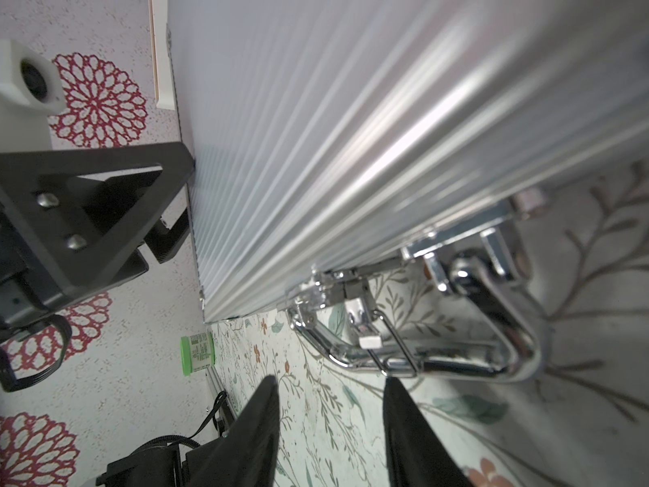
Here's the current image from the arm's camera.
> How far does the camera sit from the surface at (148,438) (cm)?
63 centimeters
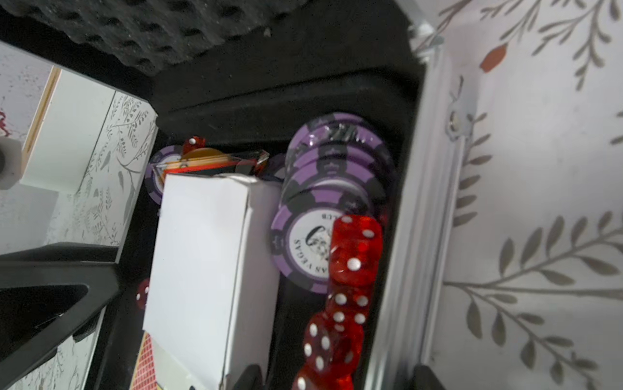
> How far does the camera sit from the surface at (125,364) (cm)?
21 centimeters
